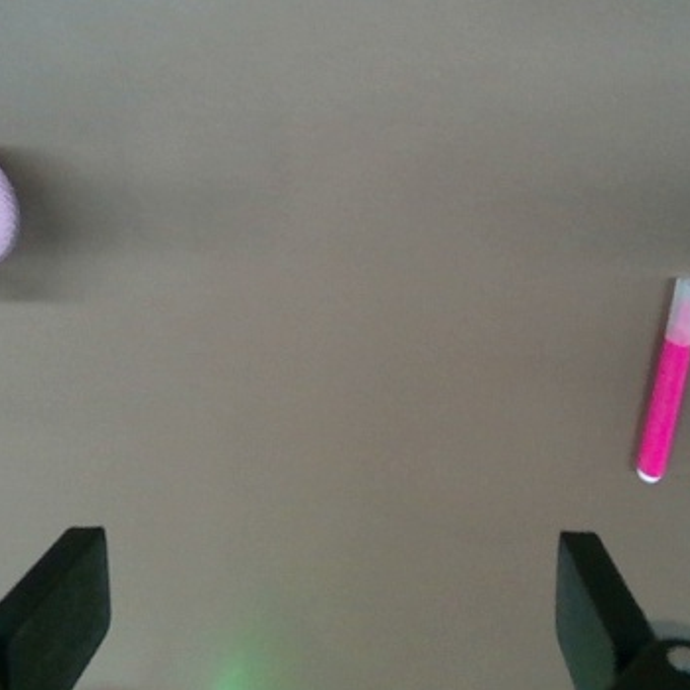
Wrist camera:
To center the pink marker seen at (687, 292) on the tool axis, the gripper moves 17 cm to the right and 4 cm up.
Only counting the approach direction, the pink marker is forward of the fingertip plane by 25 cm.
